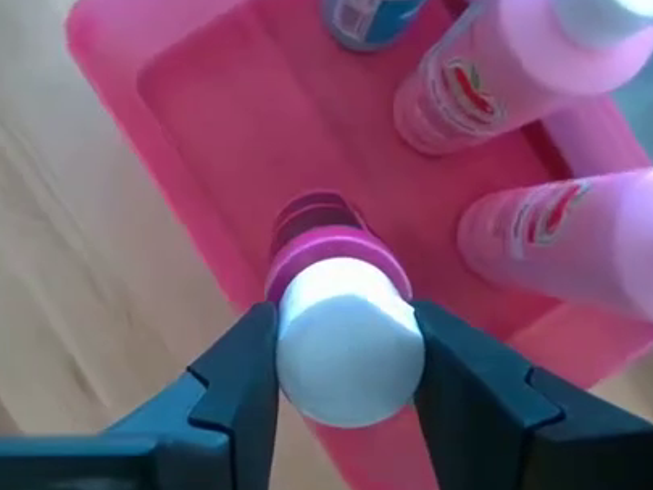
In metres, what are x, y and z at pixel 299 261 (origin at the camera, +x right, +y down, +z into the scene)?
(-0.006, 0.004, 0.113)

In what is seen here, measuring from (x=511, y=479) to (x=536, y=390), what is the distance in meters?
0.011

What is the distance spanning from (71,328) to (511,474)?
0.845 ft

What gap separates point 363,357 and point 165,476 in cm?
5.7

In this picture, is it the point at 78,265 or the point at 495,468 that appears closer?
the point at 495,468

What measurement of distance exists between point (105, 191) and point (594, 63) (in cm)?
22.7

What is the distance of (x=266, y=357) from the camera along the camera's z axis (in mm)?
79

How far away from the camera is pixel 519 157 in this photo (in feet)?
0.958

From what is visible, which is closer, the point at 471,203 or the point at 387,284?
the point at 387,284

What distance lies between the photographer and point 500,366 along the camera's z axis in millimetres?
76

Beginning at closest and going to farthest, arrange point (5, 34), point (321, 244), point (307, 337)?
point (307, 337) < point (321, 244) < point (5, 34)

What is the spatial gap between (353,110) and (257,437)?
0.232 meters

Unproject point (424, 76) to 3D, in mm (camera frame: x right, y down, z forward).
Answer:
(42, -72, 224)

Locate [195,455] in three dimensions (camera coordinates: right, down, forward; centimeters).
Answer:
(-1.1, 1.8, 4.5)

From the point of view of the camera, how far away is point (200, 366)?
0.074 meters

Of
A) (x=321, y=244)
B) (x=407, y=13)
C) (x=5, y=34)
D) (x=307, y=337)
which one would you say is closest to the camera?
(x=307, y=337)

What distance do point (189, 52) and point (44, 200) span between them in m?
0.109

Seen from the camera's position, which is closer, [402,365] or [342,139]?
[402,365]

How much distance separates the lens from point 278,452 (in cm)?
28.3

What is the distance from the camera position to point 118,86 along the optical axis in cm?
23.2

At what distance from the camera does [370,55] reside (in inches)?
11.10

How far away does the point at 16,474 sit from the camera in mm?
34

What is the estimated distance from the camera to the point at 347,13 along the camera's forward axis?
0.786 feet
